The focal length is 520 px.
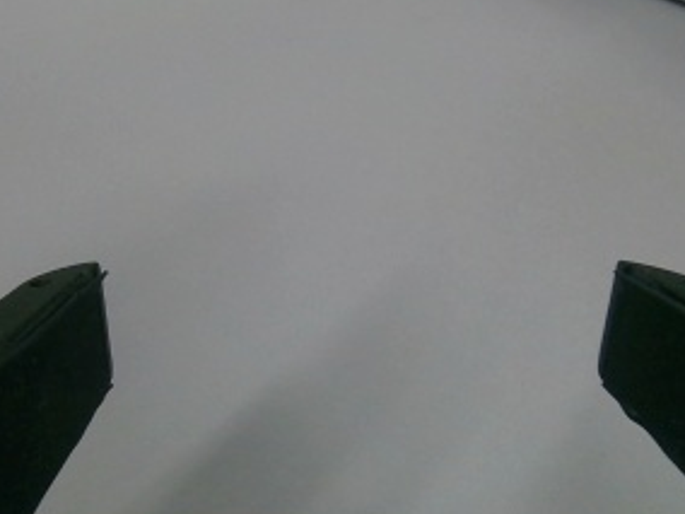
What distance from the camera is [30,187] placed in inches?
7.23

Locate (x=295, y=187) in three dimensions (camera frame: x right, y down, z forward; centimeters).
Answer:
(-1.9, -2.7, 20.1)

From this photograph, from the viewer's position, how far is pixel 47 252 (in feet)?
0.547

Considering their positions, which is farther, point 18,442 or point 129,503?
point 129,503

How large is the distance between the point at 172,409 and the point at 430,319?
8.4 centimetres

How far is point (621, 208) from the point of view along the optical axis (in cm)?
21.7

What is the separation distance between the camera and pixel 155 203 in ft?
0.611

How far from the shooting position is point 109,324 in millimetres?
154

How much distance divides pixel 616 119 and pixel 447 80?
81 millimetres

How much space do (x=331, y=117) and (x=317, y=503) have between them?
0.522 feet

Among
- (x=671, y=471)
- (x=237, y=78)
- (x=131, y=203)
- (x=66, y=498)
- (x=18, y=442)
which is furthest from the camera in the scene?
(x=237, y=78)

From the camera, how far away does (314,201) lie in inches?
7.79

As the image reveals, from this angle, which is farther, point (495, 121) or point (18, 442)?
point (495, 121)

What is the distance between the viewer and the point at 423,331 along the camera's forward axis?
16.8cm

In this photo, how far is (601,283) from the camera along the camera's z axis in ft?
0.626

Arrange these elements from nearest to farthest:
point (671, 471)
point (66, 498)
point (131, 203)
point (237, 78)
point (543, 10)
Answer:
point (66, 498), point (671, 471), point (131, 203), point (237, 78), point (543, 10)

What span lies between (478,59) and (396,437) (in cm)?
20.8

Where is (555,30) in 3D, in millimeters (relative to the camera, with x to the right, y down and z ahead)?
(121, -129, 306)

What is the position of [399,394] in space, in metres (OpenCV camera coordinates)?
(0.016, 0.040, 0.154)

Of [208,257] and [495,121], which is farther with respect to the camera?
[495,121]

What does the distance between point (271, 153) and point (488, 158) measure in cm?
9.2

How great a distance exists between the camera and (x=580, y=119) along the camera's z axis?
0.829 ft

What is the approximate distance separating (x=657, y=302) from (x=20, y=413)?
3.56 inches
